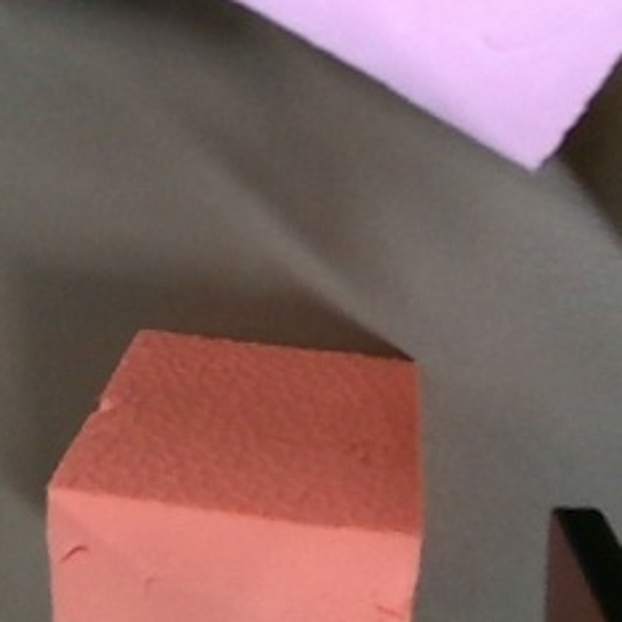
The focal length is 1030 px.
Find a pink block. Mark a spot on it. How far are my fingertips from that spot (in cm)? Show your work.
Where the fingertips would meet: at (246, 560), depth ~ 16.4 cm
Pink block: at (235, 498), depth ~ 16.5 cm
Forward = object depth - fingertip depth = 16.5 - 16.4 = 0.1 cm
Right of the fingertips ~ -0.2 cm
Down from the fingertips ~ -1.0 cm
Distance = sqrt(forward**2 + right**2 + down**2) = sqrt(0.1**2 + (-0.2)**2 + (-1.0)**2) = 1.0 cm
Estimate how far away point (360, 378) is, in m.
0.21
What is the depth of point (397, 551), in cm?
16.1
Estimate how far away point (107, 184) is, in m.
0.21
